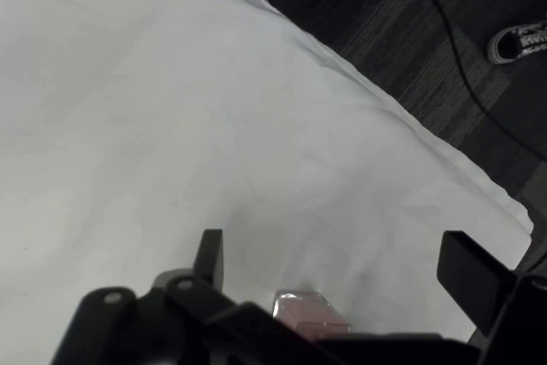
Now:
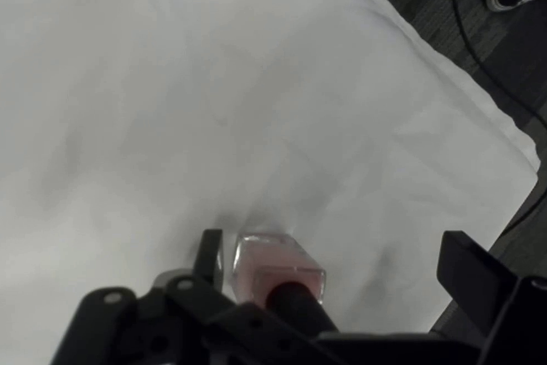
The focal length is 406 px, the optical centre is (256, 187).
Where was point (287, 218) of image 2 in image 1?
[315, 279]
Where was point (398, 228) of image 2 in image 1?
[411, 286]
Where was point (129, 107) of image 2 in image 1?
[189, 192]
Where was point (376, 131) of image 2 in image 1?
[388, 204]
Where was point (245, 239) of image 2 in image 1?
[282, 297]
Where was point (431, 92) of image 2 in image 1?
[433, 171]
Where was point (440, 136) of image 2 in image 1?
[443, 207]
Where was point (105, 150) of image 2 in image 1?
[169, 226]
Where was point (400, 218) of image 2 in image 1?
[412, 277]
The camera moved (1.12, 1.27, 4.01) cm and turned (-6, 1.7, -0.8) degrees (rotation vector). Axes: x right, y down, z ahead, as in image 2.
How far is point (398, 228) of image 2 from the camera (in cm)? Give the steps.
Match in image 1: (411, 286)
Lens distortion: small
Without the rotation = (411, 286) rotated by (6, -1.7, 0.8) degrees = (393, 243)
Disparity in y = 243 - 228 = 15 px
Pixels from centre = 243 - 187 = 56 px
Depth = (focal length × move down - pixels from centre × move ahead) / disparity = (406 × 1.27 - 56 × 4.01) / 15 = (515.62 - 224.56) / 15 = 291.06 / 15 = 19.4 cm
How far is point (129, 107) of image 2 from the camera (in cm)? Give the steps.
Match in image 1: (189, 192)
Lens distortion: small
Without the rotation = (189, 192) rotated by (6, -1.7, 0.8) degrees = (176, 148)
Disparity in x = 176 - 129 = 47 px
Pixels from centre = 176 - 256 = -80 px
Depth = (focal length × move right - pixels from centre × move ahead) / disparity = (406 × 1.12 - (-80) × 4.01) / 47 = (454.72 - (-320.8)) / 47 = 775.52 / 47 = 16.5 cm
